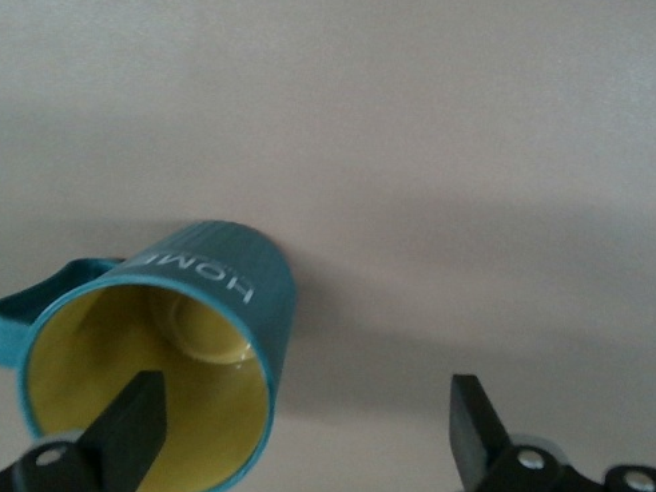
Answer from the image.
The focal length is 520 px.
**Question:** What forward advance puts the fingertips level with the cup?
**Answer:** 4.8 centimeters

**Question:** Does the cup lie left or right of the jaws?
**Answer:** Left

